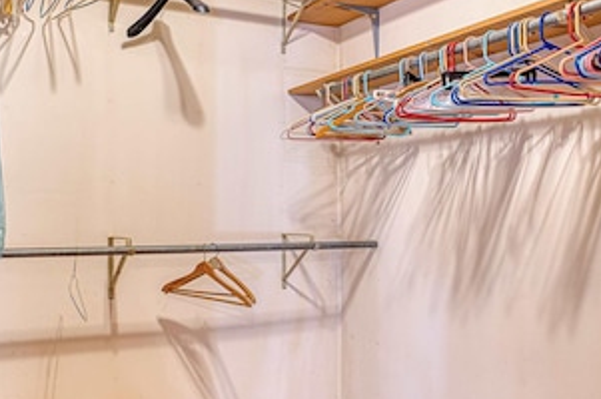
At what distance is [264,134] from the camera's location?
2.97m

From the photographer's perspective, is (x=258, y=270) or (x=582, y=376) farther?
(x=258, y=270)

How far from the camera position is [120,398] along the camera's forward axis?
8.56ft

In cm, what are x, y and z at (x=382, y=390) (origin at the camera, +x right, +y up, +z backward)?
(36, -85, -287)

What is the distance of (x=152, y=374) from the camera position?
268cm

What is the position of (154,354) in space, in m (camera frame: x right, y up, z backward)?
(-0.62, -0.65, -2.69)

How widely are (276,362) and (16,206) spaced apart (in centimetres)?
133

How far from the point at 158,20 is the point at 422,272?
5.01 feet

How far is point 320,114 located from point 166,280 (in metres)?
0.98

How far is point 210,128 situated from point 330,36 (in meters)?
0.81

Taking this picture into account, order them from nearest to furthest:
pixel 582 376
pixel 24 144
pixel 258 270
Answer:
1. pixel 582 376
2. pixel 24 144
3. pixel 258 270

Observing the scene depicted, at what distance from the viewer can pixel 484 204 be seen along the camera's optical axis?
2404 mm

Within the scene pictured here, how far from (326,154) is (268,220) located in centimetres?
45

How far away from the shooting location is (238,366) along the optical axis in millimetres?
2878

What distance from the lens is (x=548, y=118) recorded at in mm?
2166

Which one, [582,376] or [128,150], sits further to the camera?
[128,150]

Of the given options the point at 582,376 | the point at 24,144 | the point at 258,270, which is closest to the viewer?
the point at 582,376

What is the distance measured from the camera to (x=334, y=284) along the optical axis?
315 centimetres

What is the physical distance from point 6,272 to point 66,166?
1.53ft

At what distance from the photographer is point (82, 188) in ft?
8.34

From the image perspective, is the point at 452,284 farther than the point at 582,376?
Yes

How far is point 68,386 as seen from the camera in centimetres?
250

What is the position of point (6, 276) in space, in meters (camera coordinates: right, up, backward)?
(-1.12, -0.29, -2.40)
